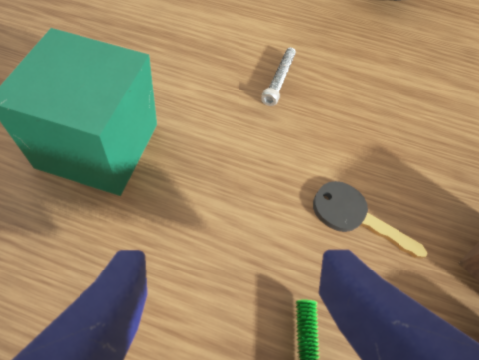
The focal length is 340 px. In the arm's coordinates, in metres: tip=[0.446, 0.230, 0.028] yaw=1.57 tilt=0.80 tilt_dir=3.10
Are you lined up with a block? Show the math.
Block: pixel (79, 108)
Going straight down, the gripper lands at: (224, 295)
Error right in the picture ~ -0.054 m
Error up in the picture ~ 0.055 m
Picture right, in the arm's axes = (cos(yaw), sin(yaw)) = (cos(1.57), sin(1.57)) = (0.001, 1.000)
Picture up, in the arm's axes = (-sin(yaw), cos(yaw)) = (-1.000, 0.001)
Move = error right * picture right + error up * picture up = -0.054 * (0.001, 1.000) + 0.055 * (-1.000, 0.001) = (-0.055, -0.054) m
Goal = tip + move = (0.446, 0.230) + (-0.055, -0.054) = (0.391, 0.176) m
Distance to move = sqrt((-0.055)**2 + (-0.054)**2) = 0.077 m
Lined up (within 0.02 m)? 0.077 >= 0.02, so no
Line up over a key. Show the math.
Key: pixel (354, 214)
Going straight down, the gripper lands at: (224, 295)
Error right in the picture ~ 0.059 m
Error up in the picture ~ 0.035 m
Picture right, in the arm's axes = (cos(yaw), sin(yaw)) = (cos(1.57), sin(1.57)) = (0.001, 1.000)
Picture up, in the arm's axes = (-sin(yaw), cos(yaw)) = (-1.000, 0.001)
Move = error right * picture right + error up * picture up = 0.059 * (0.001, 1.000) + 0.035 * (-1.000, 0.001) = (-0.035, 0.059) m
Goal = tip + move = (0.446, 0.230) + (-0.035, 0.059) = (0.411, 0.289) m
Distance to move = sqrt((-0.035)**2 + 0.059**2) = 0.069 m
Lined up before the move (within 0.02 m)? 0.069 >= 0.02, so no
